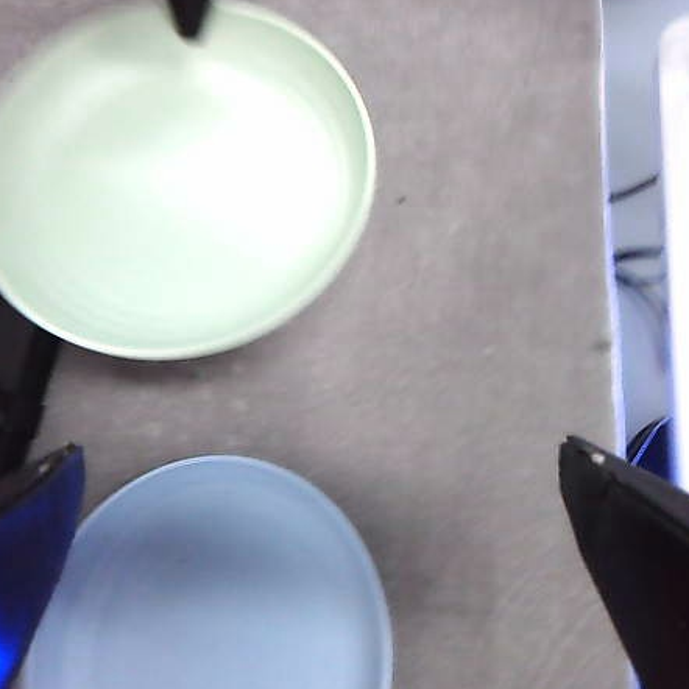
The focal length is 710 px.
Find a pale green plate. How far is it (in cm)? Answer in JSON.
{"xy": [167, 194], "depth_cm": 38.0}
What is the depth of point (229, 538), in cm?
40.5
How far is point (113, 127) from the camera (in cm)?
38.0
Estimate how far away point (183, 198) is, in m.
0.382
